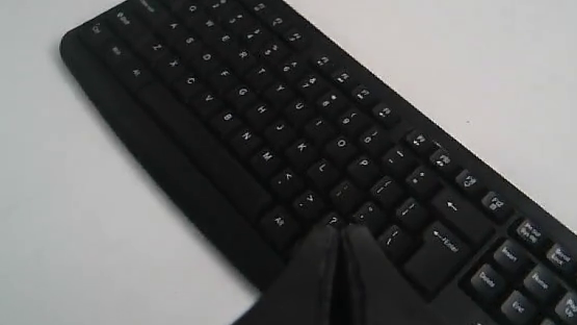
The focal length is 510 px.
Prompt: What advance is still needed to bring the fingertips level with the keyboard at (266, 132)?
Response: Roughly 19.2 centimetres ahead of the tips.

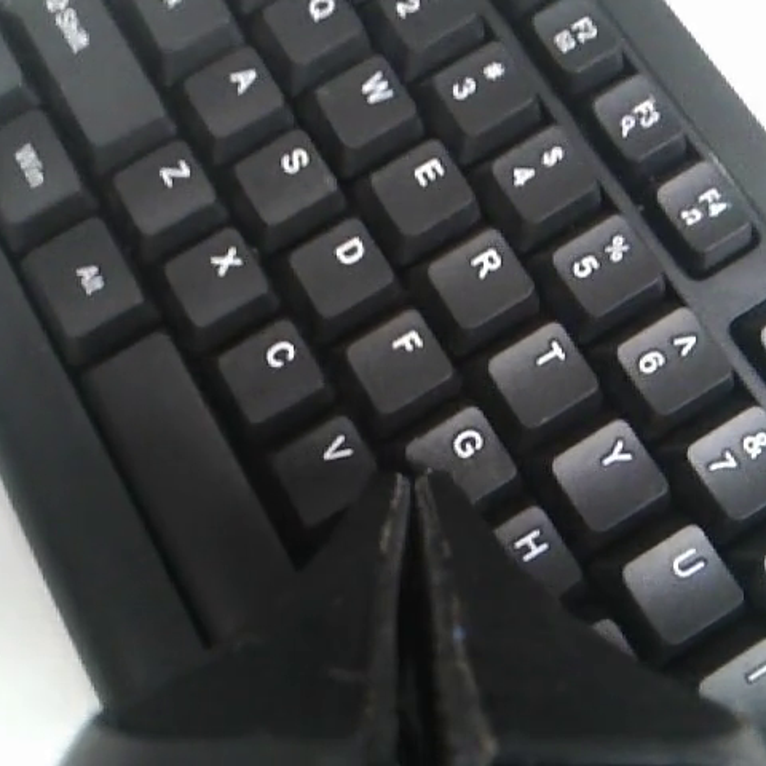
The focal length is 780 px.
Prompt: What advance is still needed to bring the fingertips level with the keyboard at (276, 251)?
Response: Roughly 3.3 centimetres ahead of the tips.

